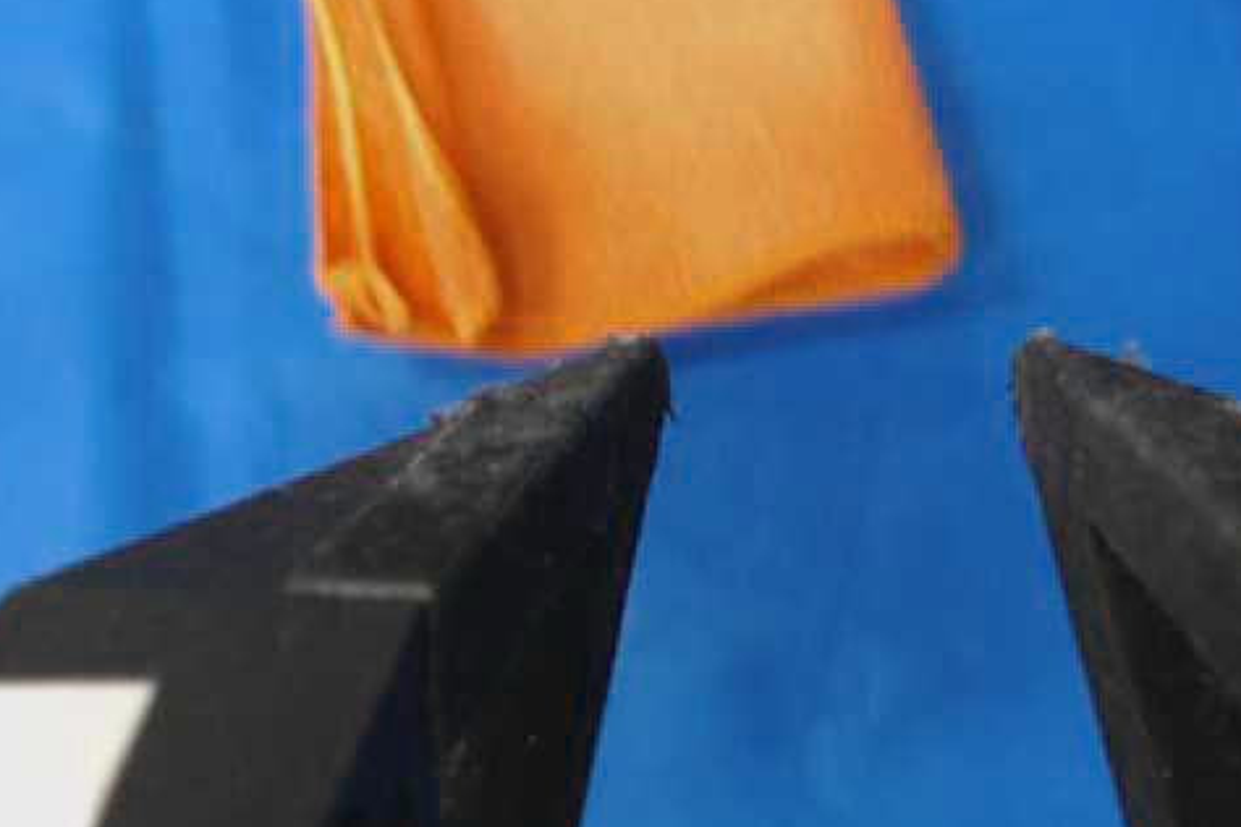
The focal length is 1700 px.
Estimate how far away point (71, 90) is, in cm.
42.0
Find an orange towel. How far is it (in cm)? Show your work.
Position in the image: (616, 92)
Edges: (314, 130), (901, 34)
Span in pixels = sqrt((901 - 314)^2 + (130 - 34)^2) = 595 px
Real span ≈ 14.0 cm
Distance = focal length * real span / span in pixels = 1700 * 14.0 / 595 = 40.0 cm
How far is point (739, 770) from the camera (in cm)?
33.2
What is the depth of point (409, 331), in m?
0.36
